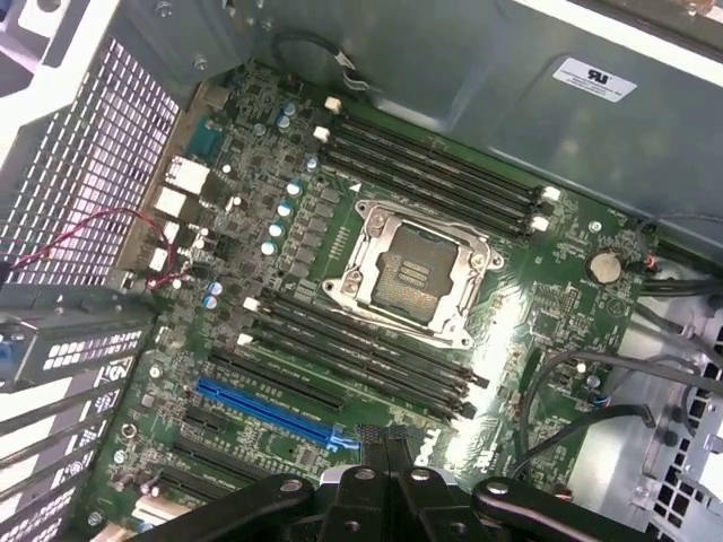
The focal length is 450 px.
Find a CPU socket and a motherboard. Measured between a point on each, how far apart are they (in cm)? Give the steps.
CPU socket: pixel (410, 281), depth ≈ 28.6 cm
Motherboard: pixel (385, 276), depth ≈ 28.6 cm
Offset across the image ≈ 1.6 cm
Depth offset = 28.6 − 28.6 = 0.0 cm
Total distance = √(offset across the image² + depth offset²) = √(1.6² + 0.0²) = 1.6 cm
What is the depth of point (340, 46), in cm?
24.1
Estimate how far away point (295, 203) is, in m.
0.290
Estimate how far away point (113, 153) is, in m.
0.212
